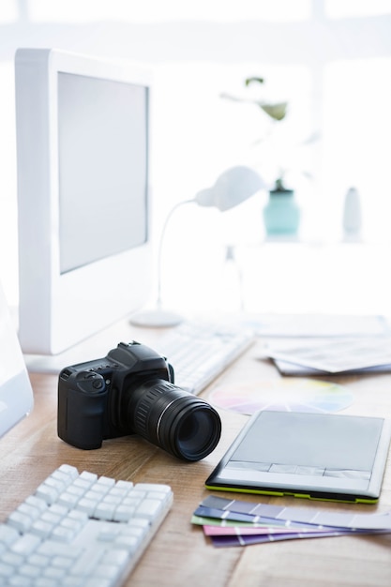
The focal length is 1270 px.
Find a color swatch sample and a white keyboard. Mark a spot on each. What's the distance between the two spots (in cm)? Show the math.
Color swatch sample: at (283, 396), depth ≈ 160.8 cm
White keyboard: at (202, 352), depth ≈ 175.9 cm
Gap in the image plane ≈ 11.3 cm
Depth gap = 175.9 - 160.8 = 15.1 cm
Total distance = √(gap in the image plane² + depth gap²) = √(11.3² + 15.1²) = 18.9 cm
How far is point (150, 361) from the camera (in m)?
1.448
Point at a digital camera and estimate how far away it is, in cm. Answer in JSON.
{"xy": [134, 405], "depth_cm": 141.6}
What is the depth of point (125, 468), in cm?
136.9
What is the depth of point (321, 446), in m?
1.400
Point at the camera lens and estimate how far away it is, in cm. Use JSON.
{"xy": [173, 419], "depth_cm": 136.5}
